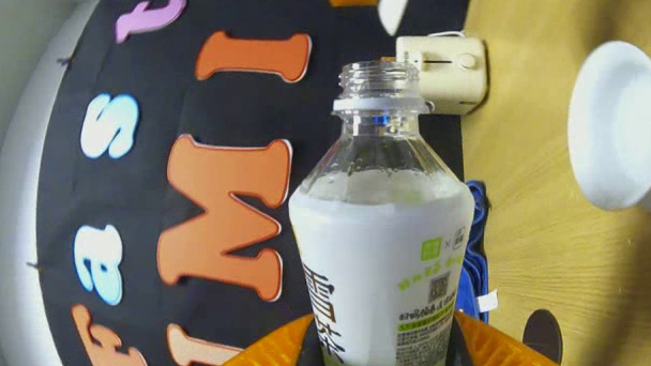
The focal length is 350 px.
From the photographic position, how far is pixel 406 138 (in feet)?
0.320

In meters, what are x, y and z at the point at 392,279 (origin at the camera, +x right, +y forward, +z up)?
(0.017, 0.088, -0.030)

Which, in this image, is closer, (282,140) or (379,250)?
(379,250)

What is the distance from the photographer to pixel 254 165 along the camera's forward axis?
0.720 meters

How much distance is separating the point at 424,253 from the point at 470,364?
0.170 ft

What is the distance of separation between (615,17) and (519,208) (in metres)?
0.265

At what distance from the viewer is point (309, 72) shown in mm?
736

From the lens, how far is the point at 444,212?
3.36 inches

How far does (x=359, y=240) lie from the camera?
8.6cm

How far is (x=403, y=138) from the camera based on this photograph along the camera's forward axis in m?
0.097

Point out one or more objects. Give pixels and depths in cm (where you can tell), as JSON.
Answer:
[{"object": "teacup", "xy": [622, 124]}, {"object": "cream toaster", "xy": [444, 71], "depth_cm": 50.7}]

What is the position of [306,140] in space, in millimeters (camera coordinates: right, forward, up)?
(-41, 716, 100)

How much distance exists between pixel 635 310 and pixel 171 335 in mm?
824

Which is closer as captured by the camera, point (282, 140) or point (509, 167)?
point (509, 167)

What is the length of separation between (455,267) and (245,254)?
61.6cm

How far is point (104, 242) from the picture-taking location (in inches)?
30.48

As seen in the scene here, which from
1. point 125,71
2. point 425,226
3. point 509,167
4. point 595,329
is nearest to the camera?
point 425,226

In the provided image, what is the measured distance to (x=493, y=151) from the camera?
465mm
